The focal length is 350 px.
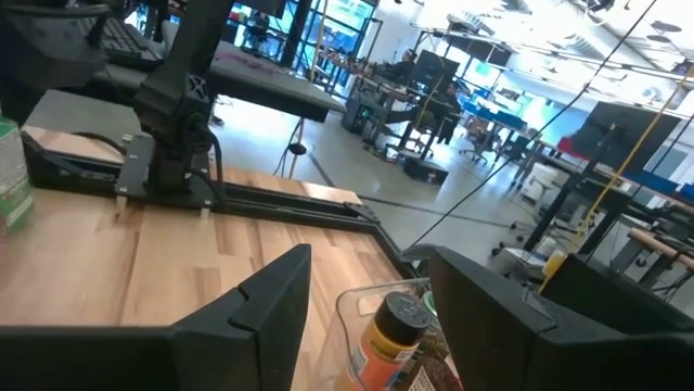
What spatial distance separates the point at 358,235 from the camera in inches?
25.86

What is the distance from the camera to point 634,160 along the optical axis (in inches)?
88.98

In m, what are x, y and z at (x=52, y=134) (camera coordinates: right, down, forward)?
(-0.463, -0.100, 0.552)

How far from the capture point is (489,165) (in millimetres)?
5083

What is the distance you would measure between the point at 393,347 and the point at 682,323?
89.57 inches

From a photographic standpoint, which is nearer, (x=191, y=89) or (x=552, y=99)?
(x=191, y=89)

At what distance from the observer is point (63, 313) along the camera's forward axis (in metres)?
0.307

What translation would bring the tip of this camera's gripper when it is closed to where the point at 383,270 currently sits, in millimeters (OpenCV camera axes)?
(53, 102, 468)

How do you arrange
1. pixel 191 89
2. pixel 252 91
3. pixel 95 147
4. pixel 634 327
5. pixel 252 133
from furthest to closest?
pixel 252 133, pixel 634 327, pixel 252 91, pixel 95 147, pixel 191 89

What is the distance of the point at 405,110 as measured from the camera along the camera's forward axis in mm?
4598

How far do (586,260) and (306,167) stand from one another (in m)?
2.290

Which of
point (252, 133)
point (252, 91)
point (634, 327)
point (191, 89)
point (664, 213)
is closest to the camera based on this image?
point (191, 89)

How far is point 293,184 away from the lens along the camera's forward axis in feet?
2.406

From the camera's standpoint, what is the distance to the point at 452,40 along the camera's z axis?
495.9cm

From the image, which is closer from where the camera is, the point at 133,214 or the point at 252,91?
the point at 133,214

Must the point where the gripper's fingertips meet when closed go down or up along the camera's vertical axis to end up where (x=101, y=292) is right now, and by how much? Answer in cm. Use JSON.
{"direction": "down", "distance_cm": 7.4}

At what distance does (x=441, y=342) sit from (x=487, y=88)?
211.13 inches

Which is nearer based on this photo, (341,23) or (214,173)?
(214,173)

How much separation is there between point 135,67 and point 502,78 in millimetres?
5252

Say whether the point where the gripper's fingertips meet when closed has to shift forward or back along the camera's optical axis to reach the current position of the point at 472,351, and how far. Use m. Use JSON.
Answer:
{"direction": "back", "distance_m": 0.031}

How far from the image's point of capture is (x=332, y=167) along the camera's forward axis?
11.643 feet

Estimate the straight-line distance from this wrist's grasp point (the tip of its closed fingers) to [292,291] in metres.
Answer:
0.036

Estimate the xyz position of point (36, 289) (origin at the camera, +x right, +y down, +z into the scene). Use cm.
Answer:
(-28.1, 8.4, 31.7)

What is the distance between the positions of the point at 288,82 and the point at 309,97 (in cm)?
10.7

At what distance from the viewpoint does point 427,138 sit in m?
4.997

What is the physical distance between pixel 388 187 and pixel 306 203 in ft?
10.162

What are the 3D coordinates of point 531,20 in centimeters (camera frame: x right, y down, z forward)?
(250.7, -236.7, 464.9)
